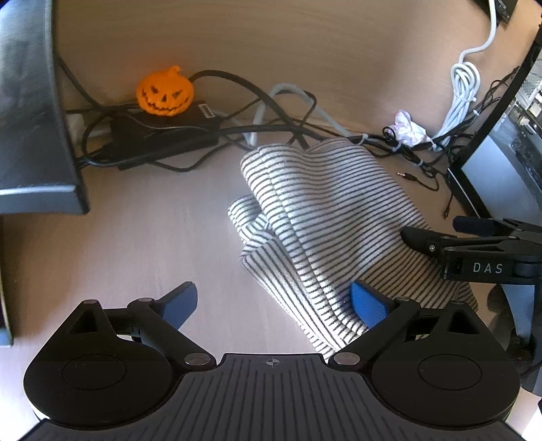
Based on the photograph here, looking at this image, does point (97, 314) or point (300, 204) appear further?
point (300, 204)

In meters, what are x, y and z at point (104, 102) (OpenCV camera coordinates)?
(-0.186, -0.137, 0.217)

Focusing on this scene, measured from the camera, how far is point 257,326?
17.1 centimetres

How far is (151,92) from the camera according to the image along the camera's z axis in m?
0.195

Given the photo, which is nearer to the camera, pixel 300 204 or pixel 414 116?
pixel 300 204

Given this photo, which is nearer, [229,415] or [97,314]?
[229,415]

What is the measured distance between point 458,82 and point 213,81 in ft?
1.176

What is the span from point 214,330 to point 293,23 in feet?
0.951

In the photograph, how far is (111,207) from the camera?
7.59 inches

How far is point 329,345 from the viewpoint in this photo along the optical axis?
0.469ft

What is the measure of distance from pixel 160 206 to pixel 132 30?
18.1 cm

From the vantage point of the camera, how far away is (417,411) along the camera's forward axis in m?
0.037

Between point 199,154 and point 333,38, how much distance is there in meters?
0.199

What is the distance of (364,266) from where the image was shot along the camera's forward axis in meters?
0.154

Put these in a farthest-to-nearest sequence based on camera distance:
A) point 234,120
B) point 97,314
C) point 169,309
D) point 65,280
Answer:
point 234,120
point 65,280
point 169,309
point 97,314

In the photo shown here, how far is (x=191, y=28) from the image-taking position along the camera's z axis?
0.184 m

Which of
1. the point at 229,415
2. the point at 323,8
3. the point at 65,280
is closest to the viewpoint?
the point at 229,415

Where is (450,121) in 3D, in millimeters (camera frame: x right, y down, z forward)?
(311, -178, 331)

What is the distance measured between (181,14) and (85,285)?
9.89 inches

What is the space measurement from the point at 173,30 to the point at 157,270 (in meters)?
0.223

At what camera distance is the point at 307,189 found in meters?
0.161

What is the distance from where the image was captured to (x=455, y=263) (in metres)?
0.131

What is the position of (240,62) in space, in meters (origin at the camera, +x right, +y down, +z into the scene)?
(-0.032, -0.172, 0.230)
